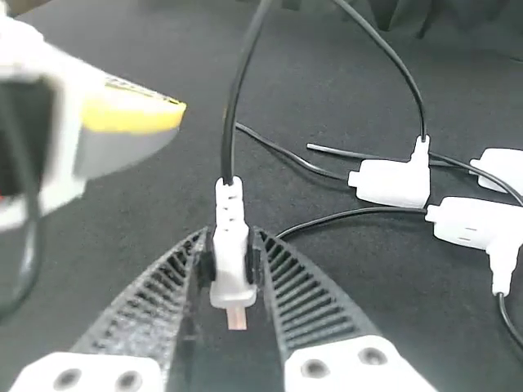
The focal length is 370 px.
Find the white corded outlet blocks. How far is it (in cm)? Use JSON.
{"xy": [392, 182], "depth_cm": 26.8}
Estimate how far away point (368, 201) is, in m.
0.281
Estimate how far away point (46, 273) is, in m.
0.265
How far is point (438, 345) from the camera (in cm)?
21.1
